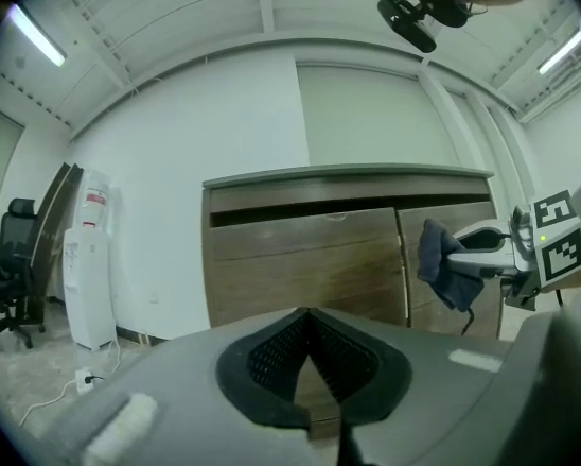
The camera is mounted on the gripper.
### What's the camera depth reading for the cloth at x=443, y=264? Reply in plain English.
Its depth is about 6.3 inches.

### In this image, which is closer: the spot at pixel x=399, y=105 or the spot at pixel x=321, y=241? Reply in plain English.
The spot at pixel x=321, y=241 is nearer the lens.

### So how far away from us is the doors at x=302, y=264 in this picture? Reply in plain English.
Around 10.6 inches.

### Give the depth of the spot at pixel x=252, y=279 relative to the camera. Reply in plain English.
About 10.6 inches from the camera.

